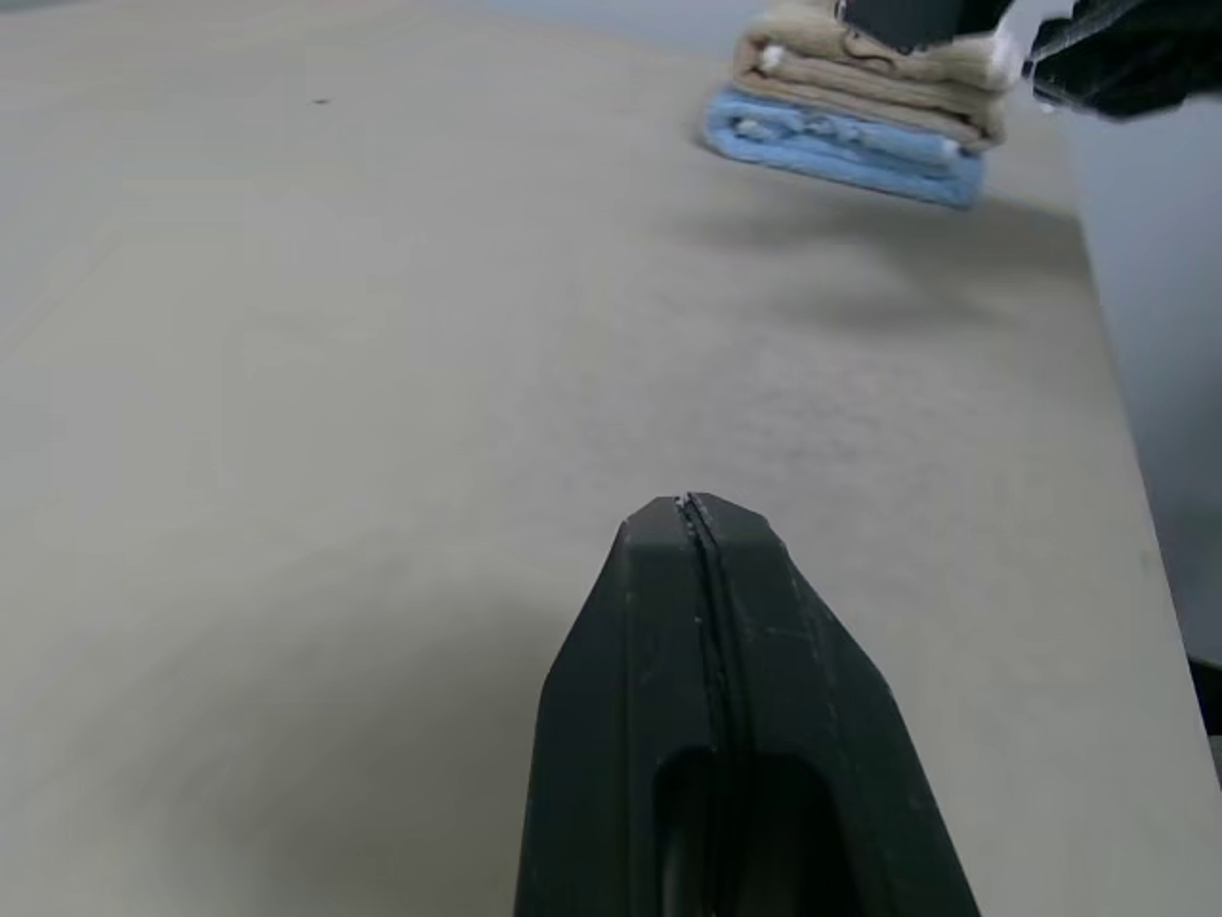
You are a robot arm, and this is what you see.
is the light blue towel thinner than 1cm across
No.
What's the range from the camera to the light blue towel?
43.2cm.
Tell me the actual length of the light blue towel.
16.3cm.
